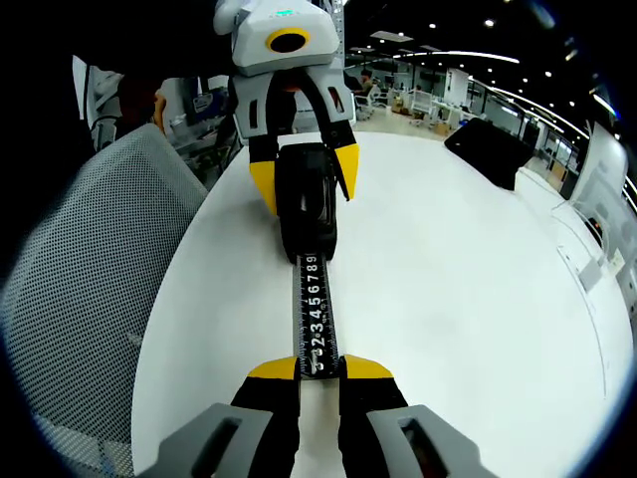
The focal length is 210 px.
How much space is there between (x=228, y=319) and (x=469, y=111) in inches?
191.49

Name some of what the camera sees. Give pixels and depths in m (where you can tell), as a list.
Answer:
- mesh chair (91, 259)
- black tape measure case (306, 198): 0.156 m

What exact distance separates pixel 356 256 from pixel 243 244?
11.1 centimetres

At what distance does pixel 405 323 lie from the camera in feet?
0.44

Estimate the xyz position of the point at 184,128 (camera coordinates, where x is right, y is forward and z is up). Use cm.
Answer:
(-90.4, 101.4, 82.7)

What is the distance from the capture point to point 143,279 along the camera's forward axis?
0.589 feet

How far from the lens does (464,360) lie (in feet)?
0.35

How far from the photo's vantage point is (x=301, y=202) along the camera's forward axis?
0.16m

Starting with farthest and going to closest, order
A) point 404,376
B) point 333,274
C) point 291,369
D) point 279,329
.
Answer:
point 333,274 > point 279,329 > point 404,376 > point 291,369

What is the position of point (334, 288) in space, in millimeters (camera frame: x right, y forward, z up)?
(11, 162, -28)

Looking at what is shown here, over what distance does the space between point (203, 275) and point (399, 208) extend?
0.23m

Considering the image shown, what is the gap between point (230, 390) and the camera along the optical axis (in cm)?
10.6

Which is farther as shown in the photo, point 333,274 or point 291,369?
point 333,274

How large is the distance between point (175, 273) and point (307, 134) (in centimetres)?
47.4

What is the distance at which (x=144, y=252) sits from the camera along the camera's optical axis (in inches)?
7.45

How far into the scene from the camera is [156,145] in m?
0.21

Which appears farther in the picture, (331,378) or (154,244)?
(154,244)

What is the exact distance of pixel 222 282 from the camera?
168mm
